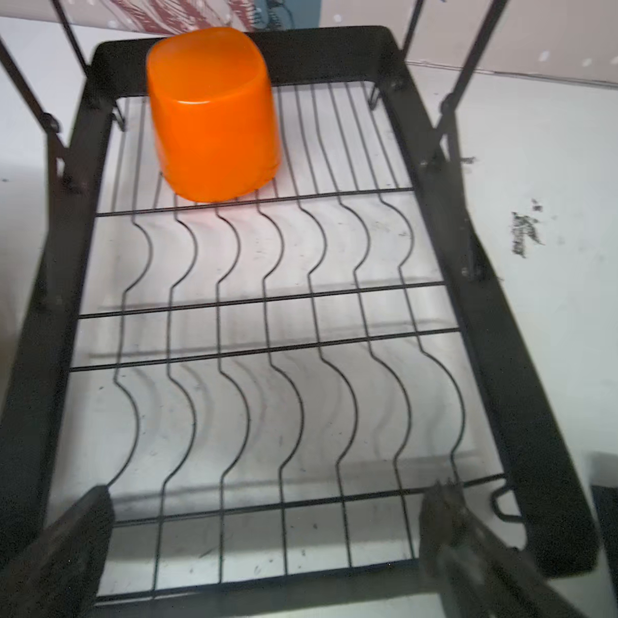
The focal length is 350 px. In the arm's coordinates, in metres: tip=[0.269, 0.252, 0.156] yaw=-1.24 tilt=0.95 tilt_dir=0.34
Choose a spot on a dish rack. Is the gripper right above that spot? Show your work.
Dish rack: pixel (272, 365)
Spot straight below the gripper: (268, 501)
Gap right in the image ≈ 0.004 m
Gap up in the image ≈ 0.079 m
Image right, in the arm's axes = (cos(yaw), sin(yaw)) = (cos(-1.24), sin(-1.24)) = (0.325, -0.946)
Image up, in the arm's axes = (-sin(yaw), cos(yaw)) = (0.946, 0.325)
Move = gap right × image right + gap up × image up = 0.004 × (0.325, -0.946) + 0.079 × (0.946, 0.325) = (0.076, 0.022) m
Goal = tip + move = (0.269, 0.252) + (0.076, 0.022) = (0.345, 0.274) m
Distance to move = √(0.076² + 0.022²) = 0.079 m
Lined up (within 0.02 m)? 0.079 ≥ 0.02, so no
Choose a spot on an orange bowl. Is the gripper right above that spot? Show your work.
Orange bowl: pixel (206, 69)
Spot straight below the gripper: (268, 501)
Gap right in the image ≈ -0.040 m
Gap up in the image ≈ 0.256 m
Image right, in the arm's axes = (cos(yaw), sin(yaw)) = (cos(-1.24), sin(-1.24)) = (0.325, -0.946)
Image up, in the arm's axes = (-sin(yaw), cos(yaw)) = (0.946, 0.325)
Move = gap right × image right + gap up × image up = -0.040 × (0.325, -0.946) + 0.256 × (0.946, 0.325) = (0.229, 0.121) m
Goal = tip + move = (0.269, 0.252) + (0.229, 0.121) = (0.498, 0.373) m
Distance to move = √(0.229² + 0.121²) = 0.259 m
Lined up (within 0.02 m)? 0.259 ≥ 0.02, so no
